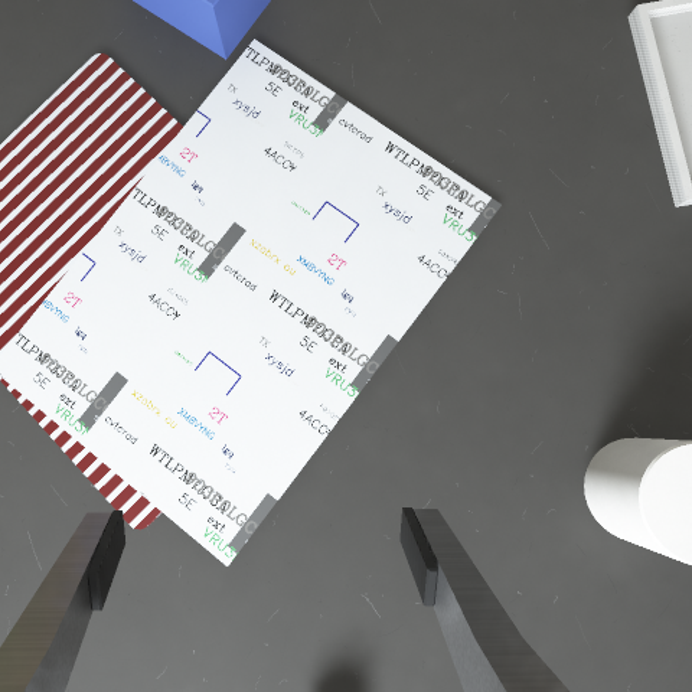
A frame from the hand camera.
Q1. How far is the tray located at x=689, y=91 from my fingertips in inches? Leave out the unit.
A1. 16.8

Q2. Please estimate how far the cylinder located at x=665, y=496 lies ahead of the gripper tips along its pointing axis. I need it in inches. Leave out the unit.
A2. 5.1

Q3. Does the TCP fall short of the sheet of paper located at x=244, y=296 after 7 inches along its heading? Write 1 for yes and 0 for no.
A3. 1

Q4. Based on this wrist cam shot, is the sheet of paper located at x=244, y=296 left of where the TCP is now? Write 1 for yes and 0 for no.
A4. 1

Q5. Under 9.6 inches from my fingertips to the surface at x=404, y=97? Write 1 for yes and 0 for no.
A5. 0

